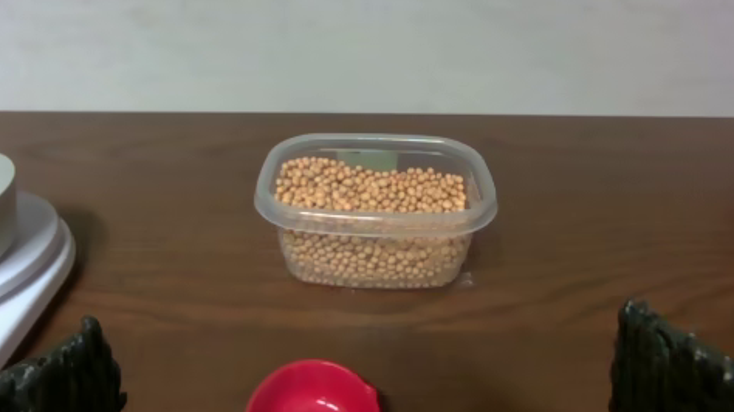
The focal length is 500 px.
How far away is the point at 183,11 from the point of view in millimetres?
547

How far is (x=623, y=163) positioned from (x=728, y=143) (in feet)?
0.501

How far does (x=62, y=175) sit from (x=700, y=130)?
0.708 meters

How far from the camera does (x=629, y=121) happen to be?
62.5 centimetres

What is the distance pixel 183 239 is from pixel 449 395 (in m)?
0.238

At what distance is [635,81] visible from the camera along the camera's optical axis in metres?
0.617

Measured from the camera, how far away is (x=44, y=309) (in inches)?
12.48

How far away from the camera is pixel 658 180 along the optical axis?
1.652 ft

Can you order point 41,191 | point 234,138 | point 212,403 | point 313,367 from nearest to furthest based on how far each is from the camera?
point 313,367
point 212,403
point 41,191
point 234,138

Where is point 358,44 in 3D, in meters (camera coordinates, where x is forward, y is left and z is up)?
(0.577, 0.010, 0.188)

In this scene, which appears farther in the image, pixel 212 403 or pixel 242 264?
pixel 242 264

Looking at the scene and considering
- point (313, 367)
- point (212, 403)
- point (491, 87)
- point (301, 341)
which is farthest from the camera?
point (491, 87)

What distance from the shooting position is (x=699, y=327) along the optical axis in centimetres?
33.7

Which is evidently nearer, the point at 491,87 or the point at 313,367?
the point at 313,367

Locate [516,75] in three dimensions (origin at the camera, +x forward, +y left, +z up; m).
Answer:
(0.606, -0.180, 0.158)

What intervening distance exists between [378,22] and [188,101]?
249 mm

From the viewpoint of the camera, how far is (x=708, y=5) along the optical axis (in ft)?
1.882

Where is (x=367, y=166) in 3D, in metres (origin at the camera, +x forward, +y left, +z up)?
(0.400, 0.000, 0.032)

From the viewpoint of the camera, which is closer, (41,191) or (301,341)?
(301,341)

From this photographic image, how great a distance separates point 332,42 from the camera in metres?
0.574

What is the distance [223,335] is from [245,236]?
0.106 m

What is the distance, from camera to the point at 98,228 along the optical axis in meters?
0.409

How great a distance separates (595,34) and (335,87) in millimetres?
311
